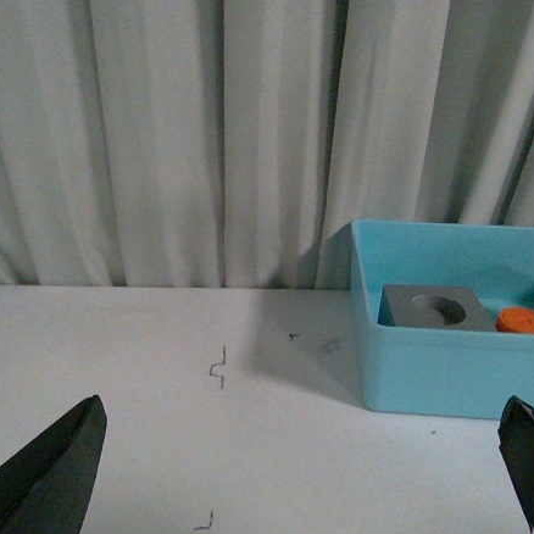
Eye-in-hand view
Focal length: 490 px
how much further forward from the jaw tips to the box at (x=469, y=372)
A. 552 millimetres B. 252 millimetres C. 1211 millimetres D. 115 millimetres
B
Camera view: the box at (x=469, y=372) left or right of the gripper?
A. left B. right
B
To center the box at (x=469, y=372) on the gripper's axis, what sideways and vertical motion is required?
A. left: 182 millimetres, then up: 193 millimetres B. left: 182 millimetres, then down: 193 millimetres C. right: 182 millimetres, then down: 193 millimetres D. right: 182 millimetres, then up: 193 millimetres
C
